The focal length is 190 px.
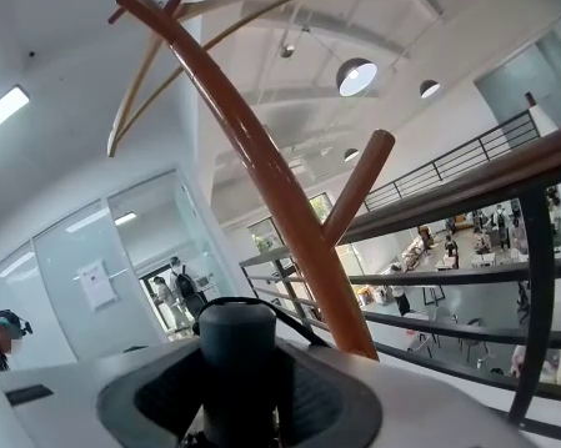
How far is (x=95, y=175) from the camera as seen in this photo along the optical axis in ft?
5.165

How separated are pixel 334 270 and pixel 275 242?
5.494 meters

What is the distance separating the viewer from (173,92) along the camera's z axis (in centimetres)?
174.0

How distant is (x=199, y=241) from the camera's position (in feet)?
8.136

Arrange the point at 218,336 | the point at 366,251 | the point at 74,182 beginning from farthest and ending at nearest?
the point at 366,251, the point at 74,182, the point at 218,336

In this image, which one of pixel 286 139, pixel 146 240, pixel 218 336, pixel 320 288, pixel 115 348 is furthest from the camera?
pixel 286 139

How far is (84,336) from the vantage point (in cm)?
111.5

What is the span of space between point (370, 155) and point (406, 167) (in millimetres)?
6178

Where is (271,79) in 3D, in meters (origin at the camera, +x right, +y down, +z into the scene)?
(-0.054, -2.437, 2.841)

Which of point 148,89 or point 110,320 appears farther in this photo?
point 148,89

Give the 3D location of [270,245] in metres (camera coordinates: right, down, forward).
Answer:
(-0.283, 0.619, 5.519)

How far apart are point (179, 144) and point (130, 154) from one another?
2.041 ft

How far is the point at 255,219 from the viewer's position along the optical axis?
518.0 centimetres

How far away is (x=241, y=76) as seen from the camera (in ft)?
8.181

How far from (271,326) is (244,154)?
0.131 meters

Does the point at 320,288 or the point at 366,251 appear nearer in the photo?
the point at 320,288

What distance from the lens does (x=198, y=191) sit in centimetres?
204.2

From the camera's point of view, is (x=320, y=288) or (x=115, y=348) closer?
(x=320, y=288)

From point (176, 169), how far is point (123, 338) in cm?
203.7

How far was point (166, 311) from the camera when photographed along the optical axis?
2.946m

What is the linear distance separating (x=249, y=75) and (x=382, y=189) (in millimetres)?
4937

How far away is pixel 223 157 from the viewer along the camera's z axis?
12.959ft

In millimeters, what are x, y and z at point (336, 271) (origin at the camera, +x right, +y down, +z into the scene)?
(45, 36, 145)
